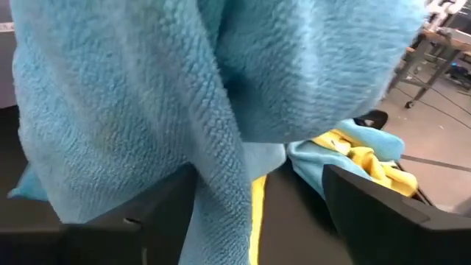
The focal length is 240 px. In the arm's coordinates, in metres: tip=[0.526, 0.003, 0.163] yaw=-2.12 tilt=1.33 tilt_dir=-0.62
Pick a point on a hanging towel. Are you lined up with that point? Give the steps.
Hanging towel: pixel (221, 96)
Spot straight below the gripper: (260, 174)
Gap right in the picture ≈ -0.027 m
Gap up in the picture ≈ -0.004 m
Picture right, in the arm's axes = (cos(yaw), sin(yaw)) = (cos(-2.12), sin(-2.12)) = (-0.522, -0.853)
Picture up, in the arm's axes = (-sin(yaw), cos(yaw)) = (0.853, -0.522)
Move = gap right × picture right + gap up × picture up = -0.027 × (-0.522, -0.853) + (-0.004) × (0.853, -0.522) = (0.011, 0.025) m
New position = tip + move = (0.526, 0.003) + (0.011, 0.025) = (0.537, 0.028) m
Length of the move = √(0.011² + 0.025²) = 0.027 m
Lined up (within 0.02 m)? 0.027 ≥ 0.02, so no
